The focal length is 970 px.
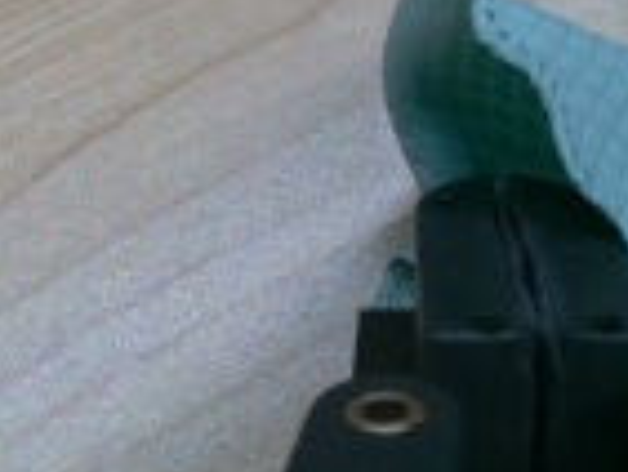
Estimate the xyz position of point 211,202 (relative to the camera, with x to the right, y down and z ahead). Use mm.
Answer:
(-12, -4, 121)

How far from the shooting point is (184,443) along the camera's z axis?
0.11 m

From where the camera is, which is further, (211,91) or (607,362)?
(211,91)

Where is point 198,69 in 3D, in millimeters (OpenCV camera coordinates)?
(-15, -22, 129)

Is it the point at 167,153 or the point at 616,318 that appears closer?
the point at 616,318

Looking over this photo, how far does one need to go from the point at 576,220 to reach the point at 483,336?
0.02 metres

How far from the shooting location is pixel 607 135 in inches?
3.73

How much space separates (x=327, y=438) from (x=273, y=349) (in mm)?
46

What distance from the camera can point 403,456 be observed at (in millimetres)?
65

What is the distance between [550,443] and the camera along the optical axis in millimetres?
74

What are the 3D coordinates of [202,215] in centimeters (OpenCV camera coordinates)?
(-1.3, -0.3, 12.1)

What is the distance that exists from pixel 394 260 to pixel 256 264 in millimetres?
17

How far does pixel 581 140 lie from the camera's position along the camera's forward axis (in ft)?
0.30

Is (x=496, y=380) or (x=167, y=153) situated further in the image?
(x=167, y=153)

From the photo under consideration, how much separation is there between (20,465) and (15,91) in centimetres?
4.8

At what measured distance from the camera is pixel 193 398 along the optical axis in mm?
111

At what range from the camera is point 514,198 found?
3.72 inches

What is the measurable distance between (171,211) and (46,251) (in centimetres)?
1.5

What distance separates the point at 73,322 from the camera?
4.53 inches

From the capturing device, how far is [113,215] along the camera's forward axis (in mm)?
121
